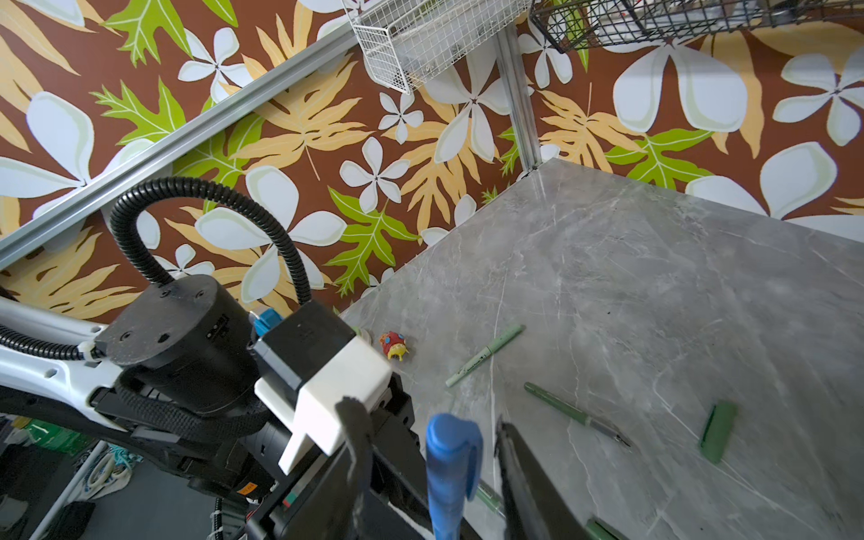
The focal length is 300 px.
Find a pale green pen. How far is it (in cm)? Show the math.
Pixel: (514, 330)
Opposite edges: (446, 384), (521, 324)
Apparent size = √((521 − 446)² + (384 − 324)²) = 96 px
True size ≈ 14.0 cm
Depth = focal length × true size ÷ apparent size = 300 × 14.0 ÷ 96 = 43.8 cm
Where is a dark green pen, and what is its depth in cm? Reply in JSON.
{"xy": [535, 390], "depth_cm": 38.9}
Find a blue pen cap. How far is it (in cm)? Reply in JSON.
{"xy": [454, 439], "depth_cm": 8.3}
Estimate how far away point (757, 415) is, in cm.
29.2
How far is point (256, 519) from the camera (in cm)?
14.1
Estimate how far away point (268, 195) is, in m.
0.578
